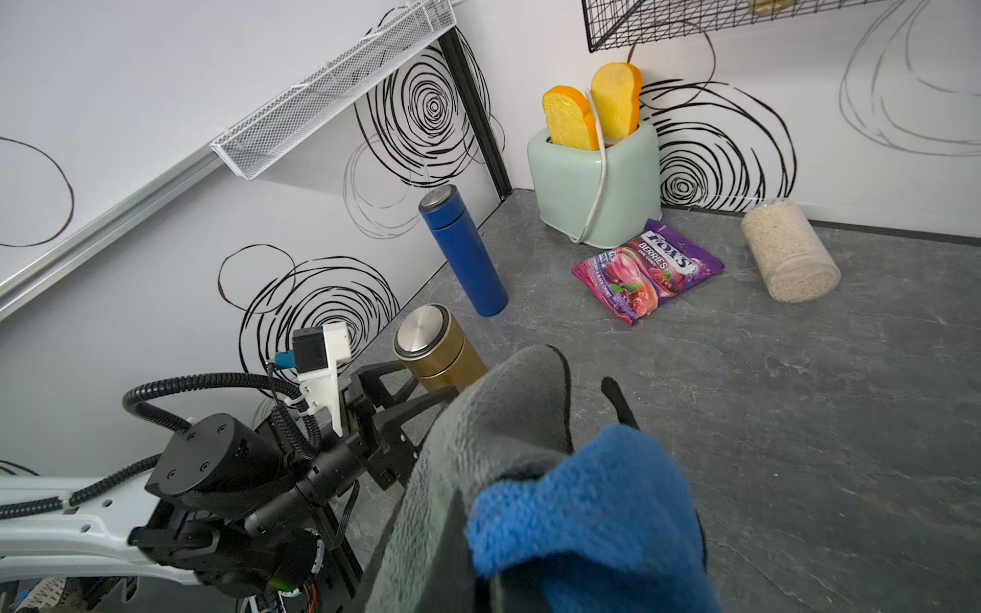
Check whether the width of the blue flask is under 80 mm. Write 1 for yes and 0 for no. 1
From the image, estimate how long the blue flask really is. Use mm. At its longest, the blue flask measures roughly 225 mm.
width of the lid located at <420, 333>, in mm? The estimated width of the lid located at <420, 333> is 62 mm.
Is the blue flask nearer the camera than the lid located at <420, 333>, or is it the reverse? Measured from the camera, the closer of the blue flask and the lid located at <420, 333> is the lid.
If you measured straight from the lid located at <420, 333> to the blue flask located at <444, 211> with a ruler, what would you get, in mm? The estimated distance from the blue flask located at <444, 211> to the lid located at <420, 333> is 205 mm.
